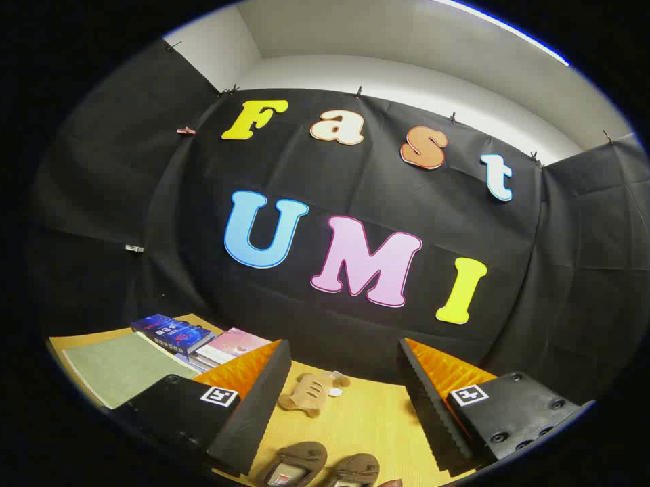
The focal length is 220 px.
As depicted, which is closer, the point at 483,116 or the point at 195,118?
the point at 483,116

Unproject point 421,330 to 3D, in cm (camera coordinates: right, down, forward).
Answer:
(37.4, 39.4, 75.4)

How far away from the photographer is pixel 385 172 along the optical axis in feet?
2.791

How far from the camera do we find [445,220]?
80.5cm

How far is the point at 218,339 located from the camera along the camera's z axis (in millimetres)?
580

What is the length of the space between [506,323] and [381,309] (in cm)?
63.5

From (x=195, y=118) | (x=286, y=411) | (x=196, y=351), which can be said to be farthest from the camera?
(x=195, y=118)

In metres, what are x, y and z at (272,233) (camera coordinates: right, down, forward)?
(-0.211, -0.046, 0.874)

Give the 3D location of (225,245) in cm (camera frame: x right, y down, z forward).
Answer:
(-43.4, 0.8, 90.4)

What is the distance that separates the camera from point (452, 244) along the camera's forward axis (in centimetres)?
78.8

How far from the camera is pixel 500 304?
722mm

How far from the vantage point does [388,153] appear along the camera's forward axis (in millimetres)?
866

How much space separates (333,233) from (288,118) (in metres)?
0.738

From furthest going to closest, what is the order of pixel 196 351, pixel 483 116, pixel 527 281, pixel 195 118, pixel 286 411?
1. pixel 195 118
2. pixel 483 116
3. pixel 527 281
4. pixel 196 351
5. pixel 286 411

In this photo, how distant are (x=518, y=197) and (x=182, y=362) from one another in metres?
1.457

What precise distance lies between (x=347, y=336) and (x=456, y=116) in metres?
1.428

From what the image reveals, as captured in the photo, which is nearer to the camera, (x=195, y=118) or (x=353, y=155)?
(x=353, y=155)

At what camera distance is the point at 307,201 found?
0.874 meters

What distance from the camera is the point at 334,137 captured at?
90.8 cm

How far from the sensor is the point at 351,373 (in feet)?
2.487

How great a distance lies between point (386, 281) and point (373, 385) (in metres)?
0.449

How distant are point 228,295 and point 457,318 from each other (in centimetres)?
97.6
